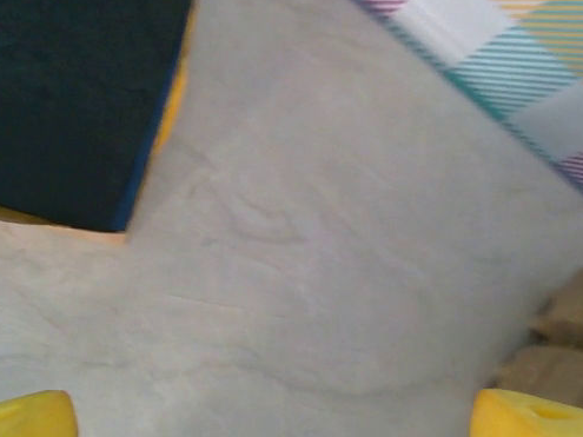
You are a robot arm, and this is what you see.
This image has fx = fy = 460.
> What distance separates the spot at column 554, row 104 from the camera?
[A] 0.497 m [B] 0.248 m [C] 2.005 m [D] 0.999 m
[A]
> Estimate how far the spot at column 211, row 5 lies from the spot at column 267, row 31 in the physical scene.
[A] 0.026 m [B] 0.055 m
[B]
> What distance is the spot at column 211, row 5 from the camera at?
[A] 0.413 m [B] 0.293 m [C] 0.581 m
[A]
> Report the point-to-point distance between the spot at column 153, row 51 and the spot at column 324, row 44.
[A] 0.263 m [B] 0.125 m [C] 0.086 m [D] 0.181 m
[D]
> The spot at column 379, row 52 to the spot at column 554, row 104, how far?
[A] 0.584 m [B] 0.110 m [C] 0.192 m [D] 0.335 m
[C]
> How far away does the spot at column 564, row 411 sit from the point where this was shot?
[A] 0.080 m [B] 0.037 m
[A]
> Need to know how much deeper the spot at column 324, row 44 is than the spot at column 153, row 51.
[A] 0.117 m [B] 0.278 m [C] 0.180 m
[A]
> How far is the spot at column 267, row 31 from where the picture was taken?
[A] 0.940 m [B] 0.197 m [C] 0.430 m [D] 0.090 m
[C]
